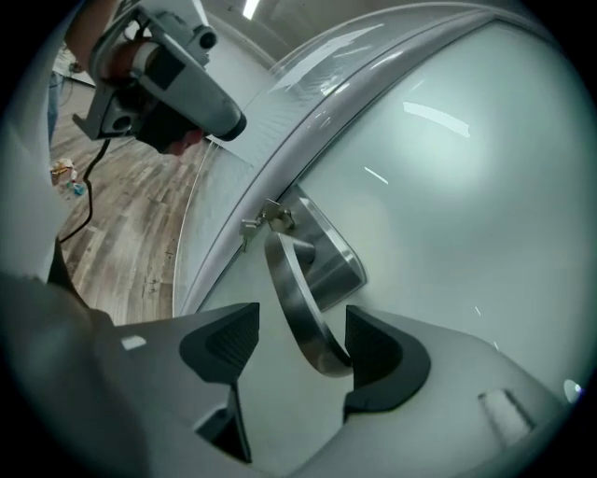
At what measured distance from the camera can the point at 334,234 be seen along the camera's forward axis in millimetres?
144

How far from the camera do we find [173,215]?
47.79 inches

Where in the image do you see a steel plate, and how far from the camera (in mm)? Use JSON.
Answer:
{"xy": [328, 251], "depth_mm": 143}

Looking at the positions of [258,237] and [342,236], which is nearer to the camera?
[342,236]

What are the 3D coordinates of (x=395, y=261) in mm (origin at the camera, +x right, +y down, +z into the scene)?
(82, 22, 108)

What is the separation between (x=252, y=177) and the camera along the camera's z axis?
0.22 meters

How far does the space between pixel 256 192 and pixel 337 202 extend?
125 millimetres

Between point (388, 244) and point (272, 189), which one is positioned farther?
point (272, 189)

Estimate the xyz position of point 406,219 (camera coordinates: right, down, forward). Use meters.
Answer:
(0.095, -0.015, 0.109)

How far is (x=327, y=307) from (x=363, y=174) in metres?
0.15

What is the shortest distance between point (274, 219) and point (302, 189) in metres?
0.06

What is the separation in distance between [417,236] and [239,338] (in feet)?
0.52

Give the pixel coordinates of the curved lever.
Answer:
(291, 290)

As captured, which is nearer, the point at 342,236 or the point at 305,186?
the point at 342,236

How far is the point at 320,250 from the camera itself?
0.487 feet

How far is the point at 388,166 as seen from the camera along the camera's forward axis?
0.13 m

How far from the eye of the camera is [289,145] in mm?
182

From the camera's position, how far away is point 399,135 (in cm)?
12.3

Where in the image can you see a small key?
(250,227)

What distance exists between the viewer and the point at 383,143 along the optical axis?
13.5 cm
